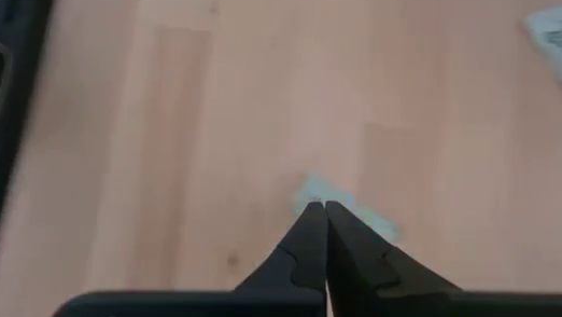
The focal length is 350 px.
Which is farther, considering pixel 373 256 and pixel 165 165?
pixel 165 165

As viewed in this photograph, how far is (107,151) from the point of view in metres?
0.191

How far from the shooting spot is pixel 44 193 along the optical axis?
0.608ft

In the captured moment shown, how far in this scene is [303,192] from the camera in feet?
0.637

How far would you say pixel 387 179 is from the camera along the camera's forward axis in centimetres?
19.9

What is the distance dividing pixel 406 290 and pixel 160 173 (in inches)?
6.42

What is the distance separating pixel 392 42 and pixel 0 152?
226 millimetres

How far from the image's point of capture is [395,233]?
194mm

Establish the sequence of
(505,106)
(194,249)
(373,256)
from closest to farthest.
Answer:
(373,256)
(194,249)
(505,106)

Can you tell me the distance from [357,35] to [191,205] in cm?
13.9

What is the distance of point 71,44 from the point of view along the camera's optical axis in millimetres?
199

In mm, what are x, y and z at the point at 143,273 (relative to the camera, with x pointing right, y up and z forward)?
(-72, -60, 183)

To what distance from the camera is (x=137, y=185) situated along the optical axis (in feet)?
0.620

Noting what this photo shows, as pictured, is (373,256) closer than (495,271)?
Yes

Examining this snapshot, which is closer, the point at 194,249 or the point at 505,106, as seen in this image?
the point at 194,249

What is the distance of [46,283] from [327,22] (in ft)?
0.690

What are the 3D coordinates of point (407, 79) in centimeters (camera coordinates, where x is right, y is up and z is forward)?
(7.6, 4.7, 20.8)

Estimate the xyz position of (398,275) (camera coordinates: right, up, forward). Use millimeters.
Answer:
(20, -20, 58)

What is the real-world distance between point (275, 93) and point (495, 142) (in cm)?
13.5

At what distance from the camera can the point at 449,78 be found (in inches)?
8.27

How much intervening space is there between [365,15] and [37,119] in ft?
0.647

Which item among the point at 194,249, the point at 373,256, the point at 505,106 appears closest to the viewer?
the point at 373,256

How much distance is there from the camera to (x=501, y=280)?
0.194 m
